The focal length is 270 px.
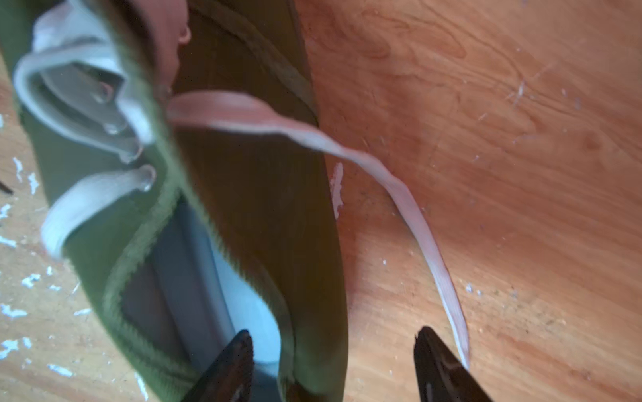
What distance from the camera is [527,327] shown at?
0.501 ft

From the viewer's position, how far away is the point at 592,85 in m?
0.126

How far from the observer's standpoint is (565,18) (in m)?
0.121

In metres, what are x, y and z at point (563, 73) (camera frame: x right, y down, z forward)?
(0.123, -0.060, 0.126)

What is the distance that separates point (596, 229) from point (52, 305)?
306mm

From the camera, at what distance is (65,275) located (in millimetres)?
158

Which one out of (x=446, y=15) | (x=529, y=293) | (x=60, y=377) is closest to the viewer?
(x=446, y=15)

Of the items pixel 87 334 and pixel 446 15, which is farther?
pixel 87 334

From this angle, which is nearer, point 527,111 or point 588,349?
point 527,111

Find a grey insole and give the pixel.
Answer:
(227,288)

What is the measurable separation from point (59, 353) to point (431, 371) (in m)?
0.207

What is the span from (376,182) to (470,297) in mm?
83

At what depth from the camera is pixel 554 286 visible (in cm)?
14.7

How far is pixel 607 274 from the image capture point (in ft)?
0.474

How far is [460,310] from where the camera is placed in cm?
15.2

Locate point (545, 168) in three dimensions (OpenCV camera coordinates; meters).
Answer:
(0.120, -0.016, 0.135)

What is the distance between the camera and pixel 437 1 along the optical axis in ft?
0.402

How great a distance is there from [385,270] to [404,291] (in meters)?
0.016
